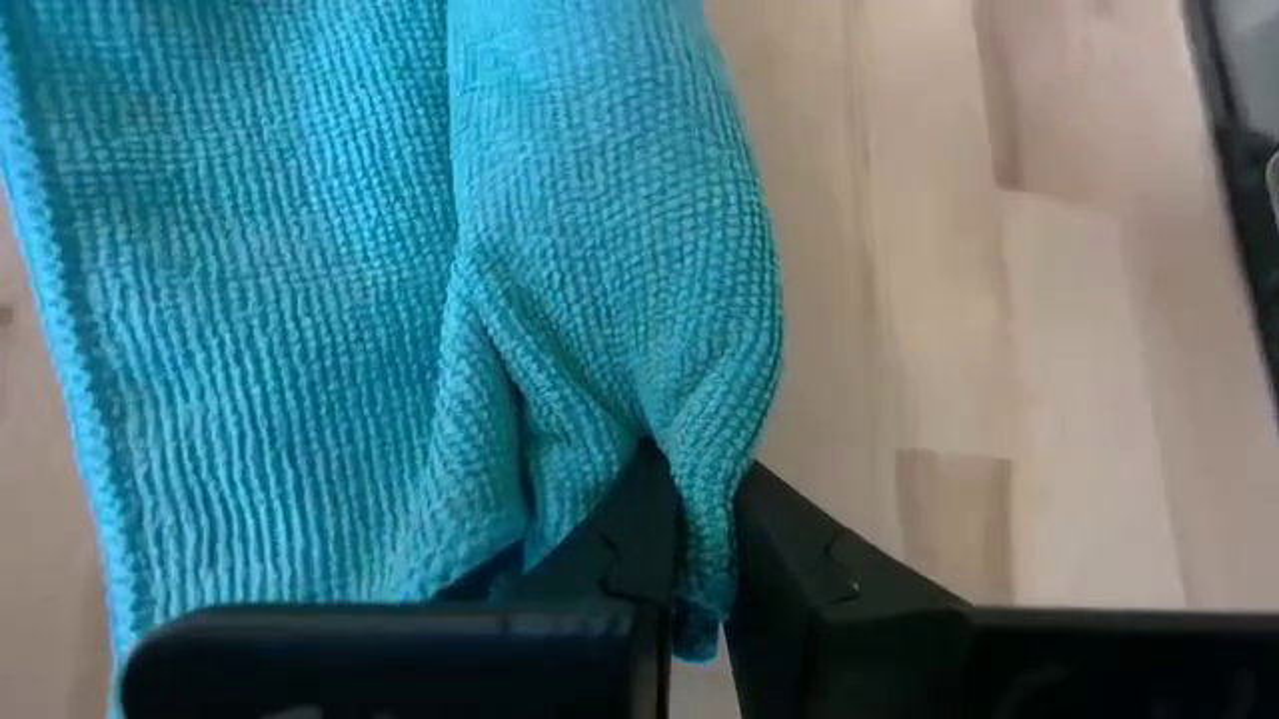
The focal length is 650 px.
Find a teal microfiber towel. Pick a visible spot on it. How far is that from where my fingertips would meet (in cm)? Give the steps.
Where the fingertips would meet: at (704, 478), depth ≈ 11.0 cm
Teal microfiber towel: at (392, 218), depth ≈ 10.7 cm
Ahead = object depth − fingertip depth = 10.7 − 11.0 = -0.3 cm
Right of the fingertips ≈ -5.2 cm
Down from the fingertips ≈ -4.3 cm
Total distance = √(ahead² + right² + down²) = √((-0.3)² + (-5.2)² + (-4.3)²) = 6.8 cm
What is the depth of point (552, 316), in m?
0.100
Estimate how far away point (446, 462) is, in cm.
9.5
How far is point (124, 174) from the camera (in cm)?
9.9
